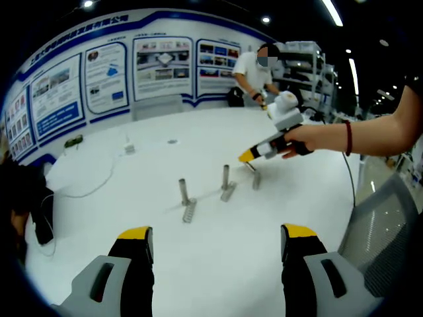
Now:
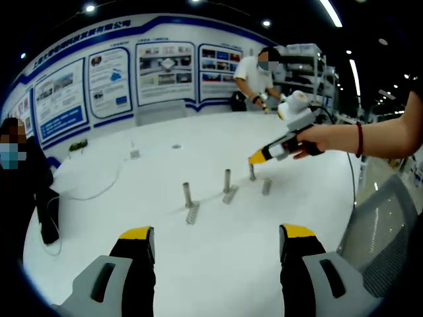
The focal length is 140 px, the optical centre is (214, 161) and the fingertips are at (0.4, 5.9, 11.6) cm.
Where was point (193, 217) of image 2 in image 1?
[190, 215]
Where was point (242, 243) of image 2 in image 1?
[241, 242]
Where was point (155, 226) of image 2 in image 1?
[153, 226]
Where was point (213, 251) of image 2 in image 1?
[211, 251]
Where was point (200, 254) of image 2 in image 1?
[198, 254]
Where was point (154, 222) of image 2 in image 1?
[151, 220]
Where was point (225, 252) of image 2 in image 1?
[223, 252]
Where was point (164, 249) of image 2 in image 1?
[160, 249]
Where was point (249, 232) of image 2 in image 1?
[248, 231]
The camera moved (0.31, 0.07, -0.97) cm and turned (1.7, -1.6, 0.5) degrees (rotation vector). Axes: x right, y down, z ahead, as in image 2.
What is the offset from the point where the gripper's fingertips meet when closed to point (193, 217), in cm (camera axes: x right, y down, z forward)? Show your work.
Match in image 1: (190, 215)
Lens distortion: small
With the camera's turn undone = (190, 215) rotated by (-1.7, 1.6, -0.5) degrees = (194, 220)
Shift in y = 220 - 217 = 3 px, too small to triangulate
Depth by eye ≈ 25.3 cm
Right of the camera ≈ -4.0 cm
Down from the camera ≈ 10.7 cm
Offset = (right, down, depth) - fingertips = (-4.0, 10.7, 25.3) - (0.4, 5.9, 11.6) = (-4.4, 4.8, 13.7) cm
Would closing now pinch that exact spot? no
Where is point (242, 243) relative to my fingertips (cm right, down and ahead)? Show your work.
Match in image 1: (241, 242)
Lens distortion: too large to triangulate
Depth by eye ≈ 20.1 cm
Right of the camera ≈ 4.7 cm
Down from the camera ≈ 13.6 cm
Offset = (right, down, depth) - fingertips = (4.7, 13.6, 20.1) - (0.4, 5.9, 11.6) = (4.3, 7.7, 8.5) cm
Would closing now pinch that exact spot? no
